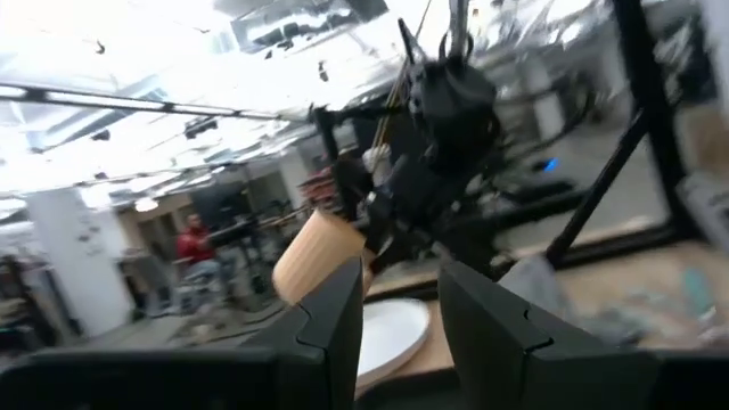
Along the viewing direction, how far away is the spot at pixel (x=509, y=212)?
36.0 inches
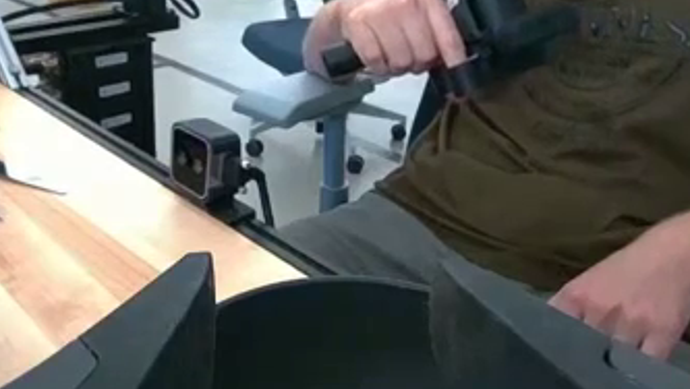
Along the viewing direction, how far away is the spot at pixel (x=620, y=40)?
22.4 inches
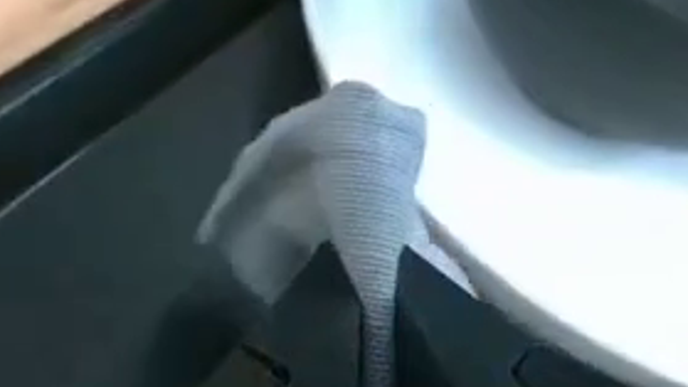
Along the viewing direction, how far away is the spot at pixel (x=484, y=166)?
10.1 inches
